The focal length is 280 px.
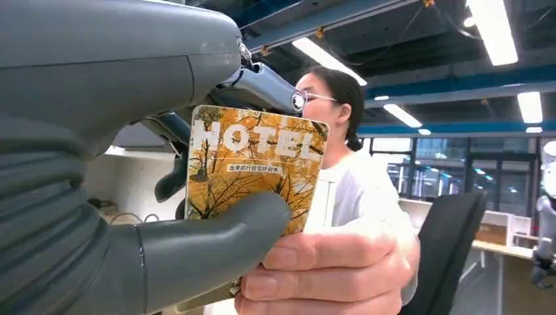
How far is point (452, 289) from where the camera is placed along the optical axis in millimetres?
569

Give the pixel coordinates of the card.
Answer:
[255,164]
